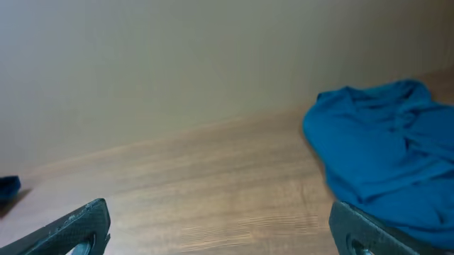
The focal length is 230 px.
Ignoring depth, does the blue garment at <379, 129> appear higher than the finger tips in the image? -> yes
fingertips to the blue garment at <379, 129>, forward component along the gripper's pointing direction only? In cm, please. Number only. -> 27.5
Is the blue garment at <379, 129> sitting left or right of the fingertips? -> right
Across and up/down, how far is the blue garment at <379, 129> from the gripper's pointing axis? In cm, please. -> 25.6 to the right, 9.2 down
